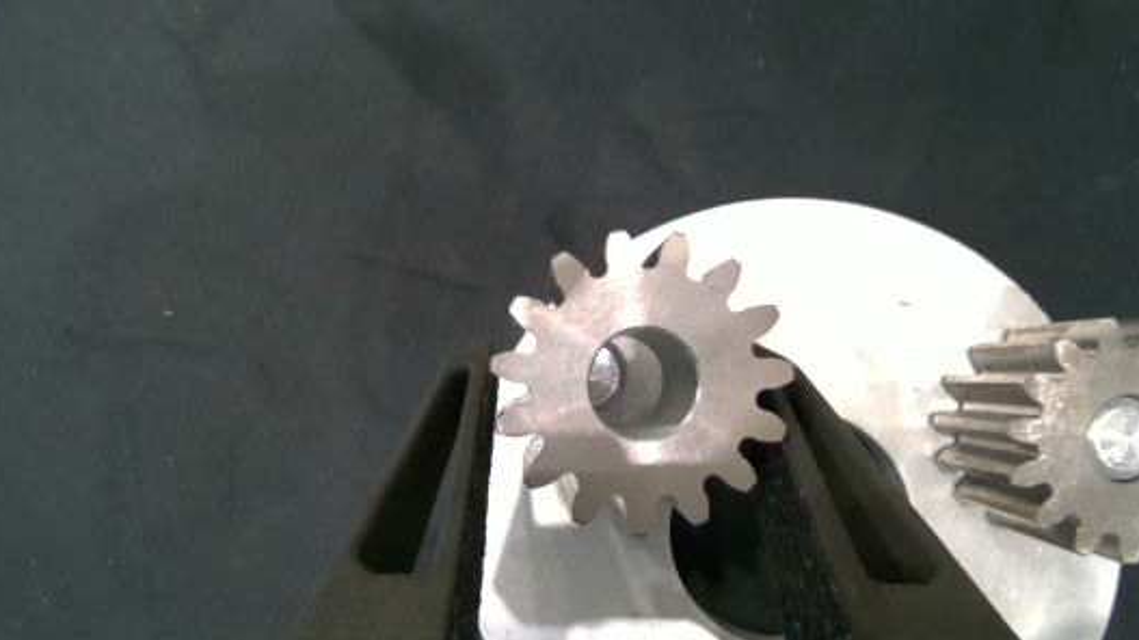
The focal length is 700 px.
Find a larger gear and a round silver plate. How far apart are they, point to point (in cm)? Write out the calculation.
Larger gear: pixel (1092, 429), depth: about 13.0 cm
Round silver plate: pixel (597, 634), depth: about 15.1 cm
Difference across the image: about 10.2 cm
Depth difference = 15.1 - 13.0 = 2.1 cm
Total distance = sqrt(difference across the image^2 + depth difference^2) = sqrt(10.2^2 + 2.1^2) = 10.4 cm
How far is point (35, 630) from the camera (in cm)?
16.0
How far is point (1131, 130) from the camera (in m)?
0.154
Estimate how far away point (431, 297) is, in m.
0.157
